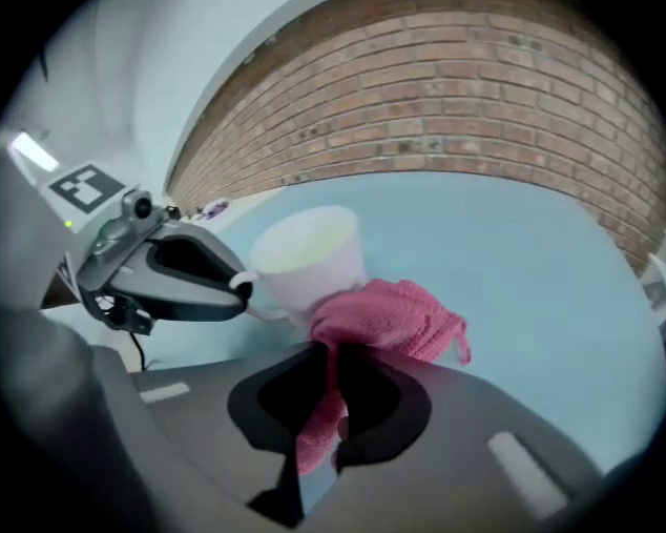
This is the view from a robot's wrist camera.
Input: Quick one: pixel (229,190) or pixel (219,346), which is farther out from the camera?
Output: pixel (229,190)
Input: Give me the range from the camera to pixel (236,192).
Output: 102.1 centimetres
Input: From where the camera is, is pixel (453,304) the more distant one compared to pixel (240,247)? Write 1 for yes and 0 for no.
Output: 0
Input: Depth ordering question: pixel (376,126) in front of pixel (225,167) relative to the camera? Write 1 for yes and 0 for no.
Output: 1
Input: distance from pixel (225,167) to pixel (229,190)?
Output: 20.0 centimetres
